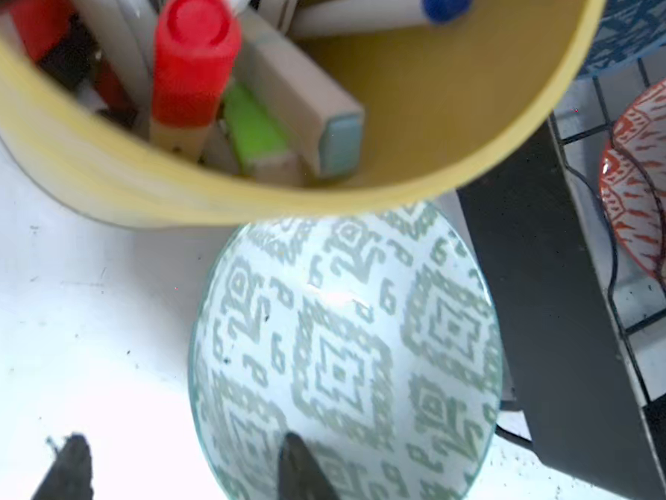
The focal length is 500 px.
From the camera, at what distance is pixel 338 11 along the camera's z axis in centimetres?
11.3

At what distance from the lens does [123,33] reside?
99 mm

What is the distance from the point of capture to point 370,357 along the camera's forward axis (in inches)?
8.43

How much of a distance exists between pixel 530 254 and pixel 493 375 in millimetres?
54

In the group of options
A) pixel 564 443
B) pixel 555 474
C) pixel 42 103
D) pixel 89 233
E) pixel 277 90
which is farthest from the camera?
pixel 555 474

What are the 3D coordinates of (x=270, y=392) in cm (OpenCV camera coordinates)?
(-2.5, 5.0, 20.1)

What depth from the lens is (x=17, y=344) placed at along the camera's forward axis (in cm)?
17.4

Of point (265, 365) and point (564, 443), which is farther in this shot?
point (564, 443)

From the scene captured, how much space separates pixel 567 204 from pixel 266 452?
0.13 metres

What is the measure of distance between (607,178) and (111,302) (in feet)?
0.87

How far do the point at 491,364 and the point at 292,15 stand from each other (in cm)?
13.3

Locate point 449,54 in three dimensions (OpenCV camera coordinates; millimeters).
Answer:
(22, -37, 106)

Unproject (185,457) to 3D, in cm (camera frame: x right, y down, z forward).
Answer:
(-6.1, 7.8, 20.9)

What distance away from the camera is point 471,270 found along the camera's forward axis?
20.0 cm

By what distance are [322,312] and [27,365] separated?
0.12m

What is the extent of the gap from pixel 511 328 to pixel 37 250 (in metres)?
0.20

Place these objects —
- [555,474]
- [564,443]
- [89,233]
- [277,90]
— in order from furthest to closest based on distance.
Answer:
1. [555,474]
2. [564,443]
3. [89,233]
4. [277,90]

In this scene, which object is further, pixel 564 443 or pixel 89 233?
pixel 564 443

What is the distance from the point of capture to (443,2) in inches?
3.99

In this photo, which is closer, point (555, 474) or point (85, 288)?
point (85, 288)

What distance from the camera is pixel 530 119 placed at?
0.09 meters

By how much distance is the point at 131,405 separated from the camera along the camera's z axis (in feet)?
0.65

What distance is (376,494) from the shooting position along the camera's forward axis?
19.4cm
